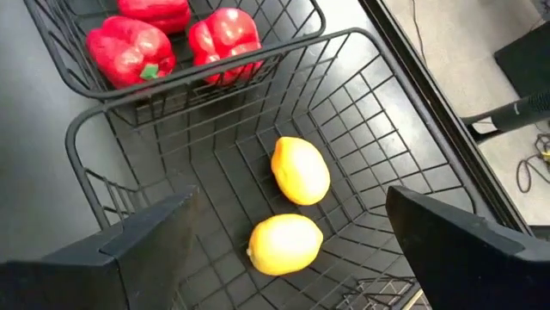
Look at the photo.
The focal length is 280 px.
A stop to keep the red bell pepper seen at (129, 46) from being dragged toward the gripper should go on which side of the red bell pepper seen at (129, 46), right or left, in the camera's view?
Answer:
right
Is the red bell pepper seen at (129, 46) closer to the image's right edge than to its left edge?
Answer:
no
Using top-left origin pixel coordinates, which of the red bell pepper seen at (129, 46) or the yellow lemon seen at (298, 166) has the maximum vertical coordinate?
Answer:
the yellow lemon
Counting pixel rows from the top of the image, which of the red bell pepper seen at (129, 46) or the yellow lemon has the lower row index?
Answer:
the red bell pepper
